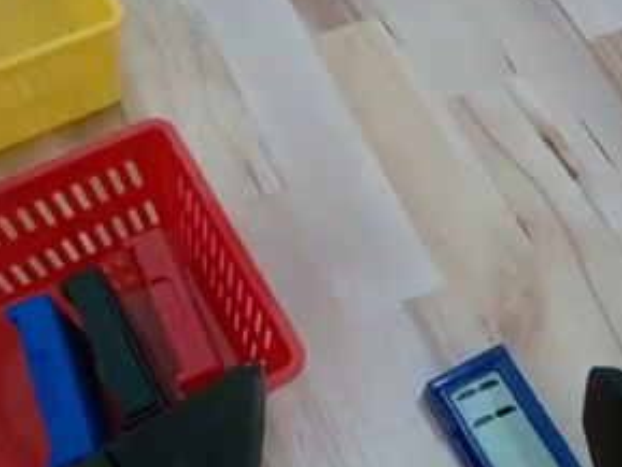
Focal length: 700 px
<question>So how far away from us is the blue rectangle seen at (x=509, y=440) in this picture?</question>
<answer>25.1 centimetres</answer>
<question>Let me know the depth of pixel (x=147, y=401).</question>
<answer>23.5 centimetres</answer>
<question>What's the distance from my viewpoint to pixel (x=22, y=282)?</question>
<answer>28.7 centimetres</answer>
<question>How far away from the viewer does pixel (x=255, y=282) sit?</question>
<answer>23.3 centimetres</answer>
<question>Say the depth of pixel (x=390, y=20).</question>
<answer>36.6 centimetres</answer>
